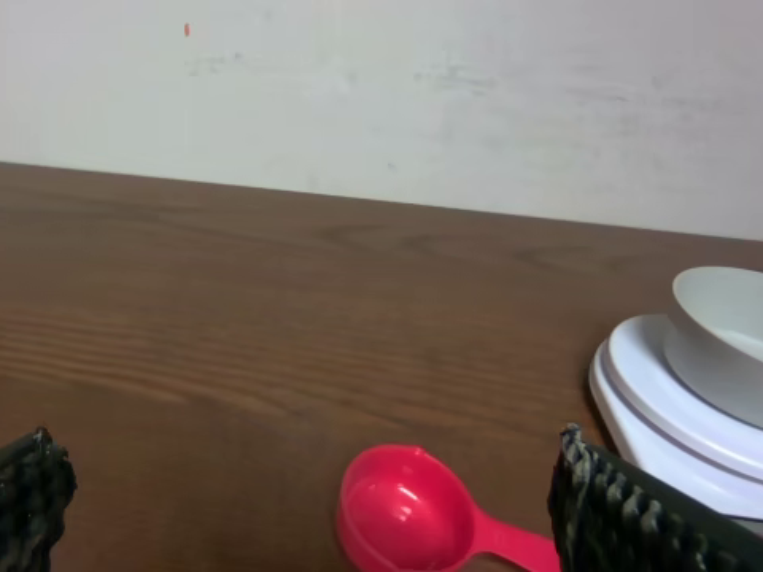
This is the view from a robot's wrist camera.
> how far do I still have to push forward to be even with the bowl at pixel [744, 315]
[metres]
I'd say 0.214 m.
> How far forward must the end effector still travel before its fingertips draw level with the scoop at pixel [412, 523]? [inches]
About 4.1 in along the axis.
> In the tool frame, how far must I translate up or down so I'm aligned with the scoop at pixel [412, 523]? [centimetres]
It's 14.2 cm down in the gripper's frame.
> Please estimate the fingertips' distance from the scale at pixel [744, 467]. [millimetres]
The gap is 284 mm.
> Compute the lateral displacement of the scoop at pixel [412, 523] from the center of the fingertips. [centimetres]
It's 4.8 cm to the right.
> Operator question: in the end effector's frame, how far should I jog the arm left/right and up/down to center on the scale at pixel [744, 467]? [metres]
The gripper should go 0.221 m to the right and 0.127 m down.
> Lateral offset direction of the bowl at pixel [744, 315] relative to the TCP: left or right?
Right, that's it.
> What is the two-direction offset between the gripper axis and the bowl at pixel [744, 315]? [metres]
In the gripper's own frame, pointing the fingers straight at the bowl at pixel [744, 315] calls for a shift of 0.274 m to the right and 0.087 m down.
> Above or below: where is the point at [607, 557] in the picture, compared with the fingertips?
In the picture, the point at [607, 557] is below the fingertips.
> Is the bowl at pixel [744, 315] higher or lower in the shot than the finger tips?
The bowl at pixel [744, 315] is higher in the shot.
